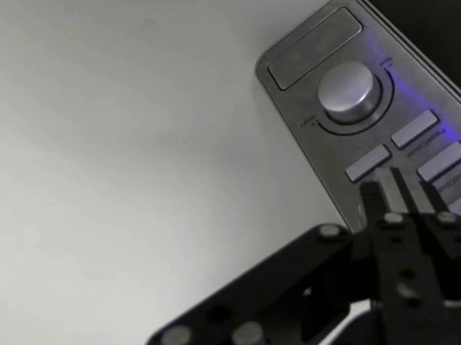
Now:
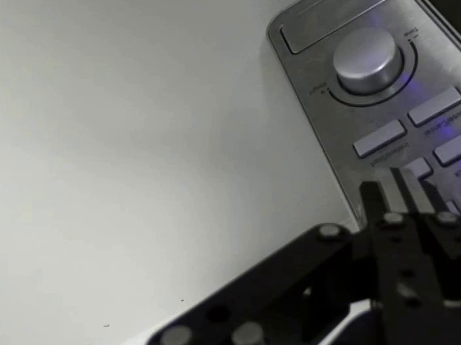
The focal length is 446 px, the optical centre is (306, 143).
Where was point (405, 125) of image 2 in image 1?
[389, 149]
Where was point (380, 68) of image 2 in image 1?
[361, 99]
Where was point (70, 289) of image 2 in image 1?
[95, 327]
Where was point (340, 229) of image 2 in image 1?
on the gripper
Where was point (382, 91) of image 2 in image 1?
[366, 119]
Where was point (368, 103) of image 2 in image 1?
[354, 131]
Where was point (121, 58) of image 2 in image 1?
[123, 111]
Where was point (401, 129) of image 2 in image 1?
[386, 152]
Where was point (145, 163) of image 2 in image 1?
[155, 201]
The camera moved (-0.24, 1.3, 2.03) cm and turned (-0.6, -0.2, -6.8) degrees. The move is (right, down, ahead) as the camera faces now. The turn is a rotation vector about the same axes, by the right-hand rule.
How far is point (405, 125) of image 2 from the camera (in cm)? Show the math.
Same point in image 1: (389, 149)
Lens distortion: small
Corrected for the turn = (389, 149) rotated by (0.6, 0.2, 6.8) degrees = (390, 154)
Shift in y = 154 - 125 = 29 px
Pixels from centre = 154 - 143 = 11 px
Depth = (focal length × move down - pixels from centre × move ahead) / shift = (446 × 1.3 - 11 × 2.03) / 29 = (579.8 - 22.33) / 29 = 557.47 / 29 = 19.2 cm
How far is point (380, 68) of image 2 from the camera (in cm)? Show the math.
Same point in image 1: (361, 99)
Lens distortion: small
Corrected for the turn = (361, 99) rotated by (0.6, 0.2, 6.8) degrees = (368, 101)
Shift in y = 101 - 68 = 33 px
Pixels from centre = 101 - 143 = -42 px
Depth = (focal length × move down - pixels from centre × move ahead) / shift = (446 × 1.3 - (-42) × 2.03) / 33 = (579.8 - (-85.26)) / 33 = 665.06 / 33 = 20.2 cm
